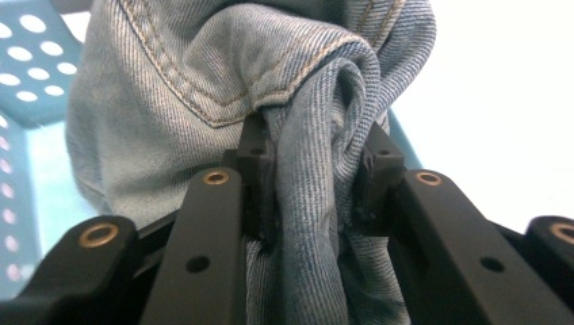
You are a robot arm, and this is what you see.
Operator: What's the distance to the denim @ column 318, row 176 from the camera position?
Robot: 0.079m
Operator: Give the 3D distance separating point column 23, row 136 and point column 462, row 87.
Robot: 0.365m
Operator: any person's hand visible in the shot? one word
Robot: No
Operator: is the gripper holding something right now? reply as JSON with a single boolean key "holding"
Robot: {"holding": true}
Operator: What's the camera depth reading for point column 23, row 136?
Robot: 0.222m
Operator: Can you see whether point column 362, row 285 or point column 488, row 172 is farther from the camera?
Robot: point column 488, row 172
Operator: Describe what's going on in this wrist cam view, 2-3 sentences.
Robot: A black two-jaw gripper is pinching a bunched-up piece of faded blue denim with tan stitching. Behind it on the left is a light blue plastic container with round holes in its side. The background on the right is plain white.
